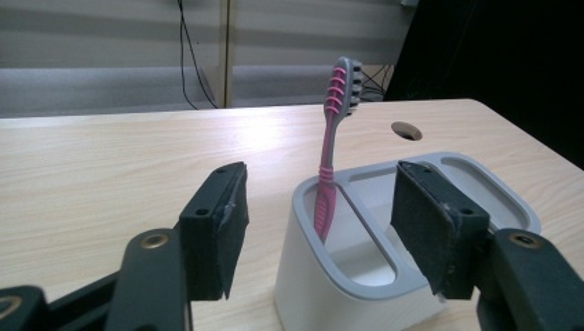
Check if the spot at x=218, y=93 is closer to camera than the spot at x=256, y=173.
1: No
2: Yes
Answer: 1
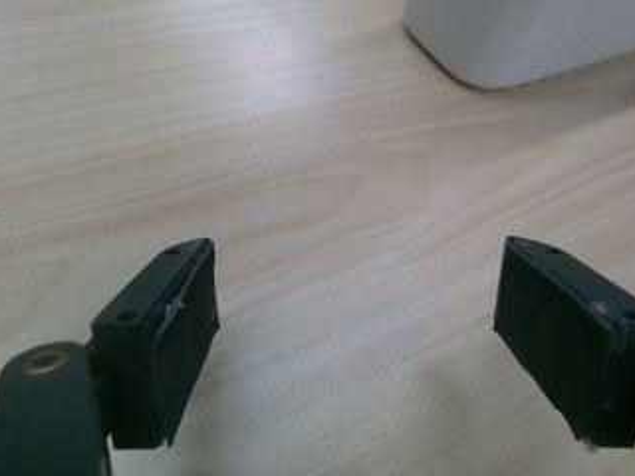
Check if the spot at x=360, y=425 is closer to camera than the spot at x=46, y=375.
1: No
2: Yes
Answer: 1
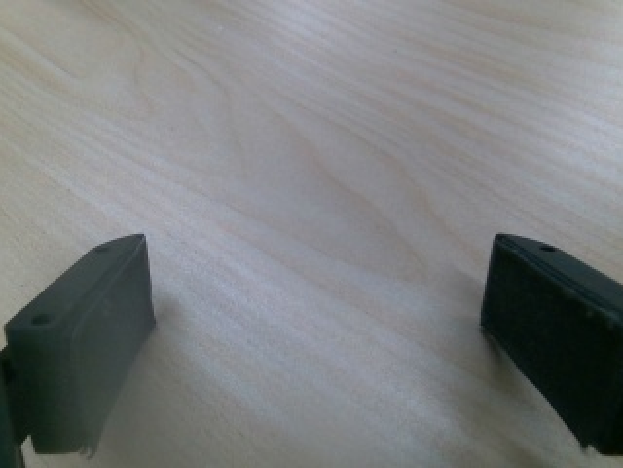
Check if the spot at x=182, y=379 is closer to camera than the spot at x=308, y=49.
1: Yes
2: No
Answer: 1
